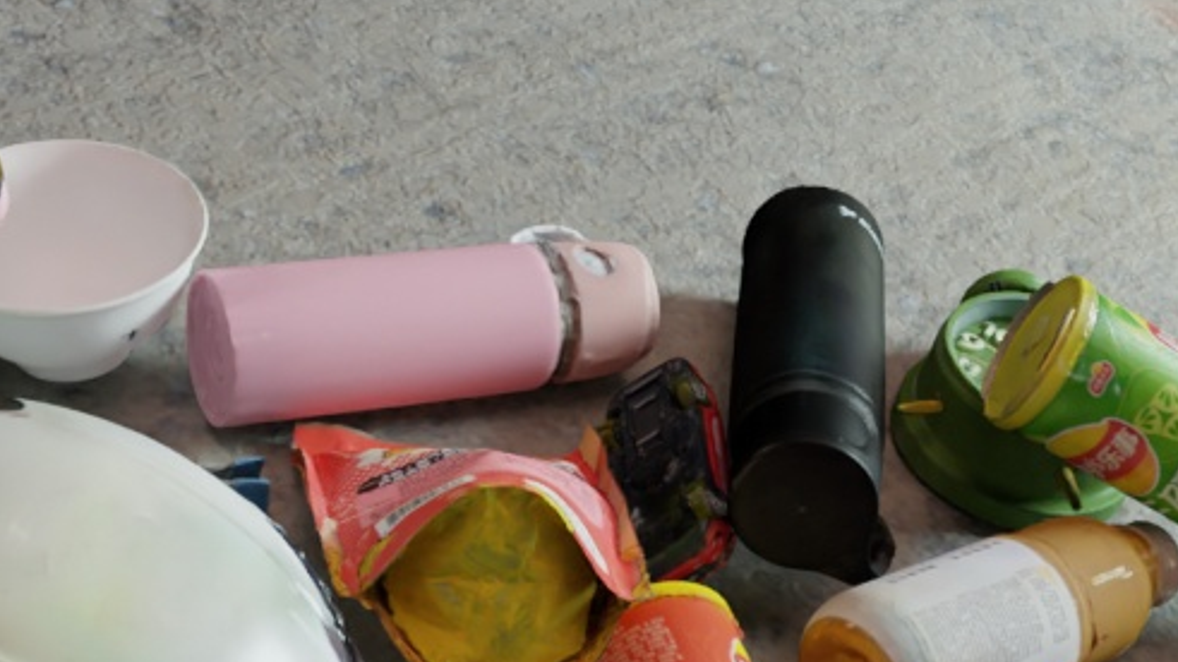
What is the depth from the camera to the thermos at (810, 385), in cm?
95.2
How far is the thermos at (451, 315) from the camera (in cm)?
94.4
